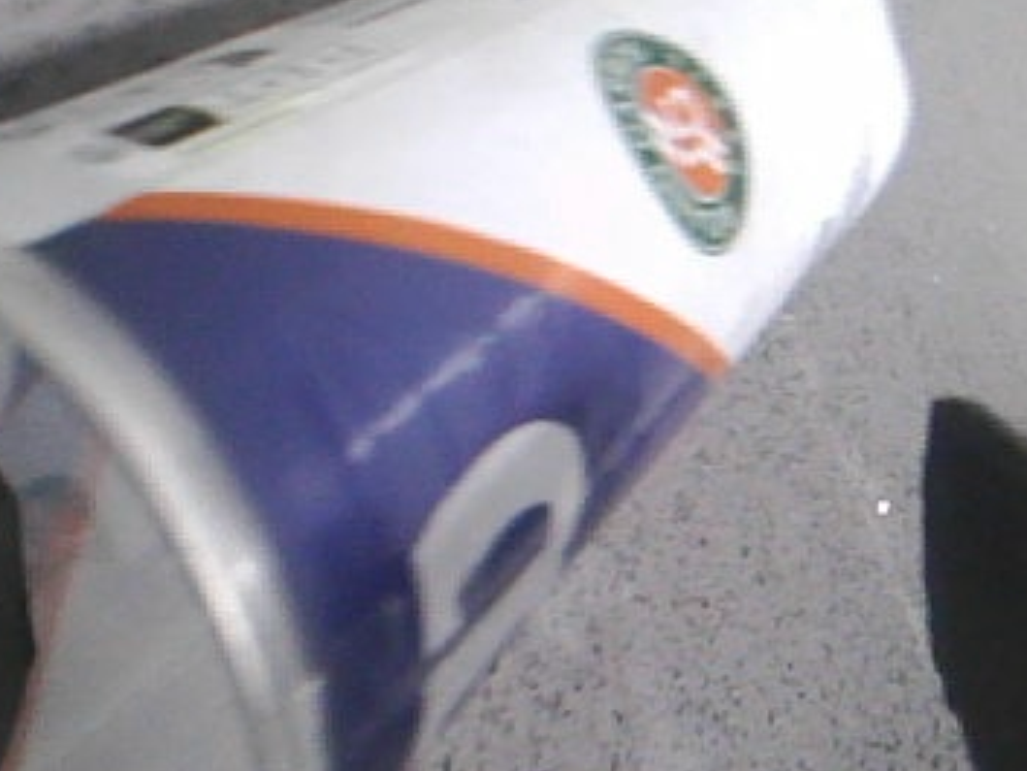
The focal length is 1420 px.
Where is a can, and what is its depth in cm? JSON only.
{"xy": [315, 318], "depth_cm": 11.0}
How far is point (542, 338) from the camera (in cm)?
13.0
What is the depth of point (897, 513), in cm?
36.8
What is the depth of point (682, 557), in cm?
28.0
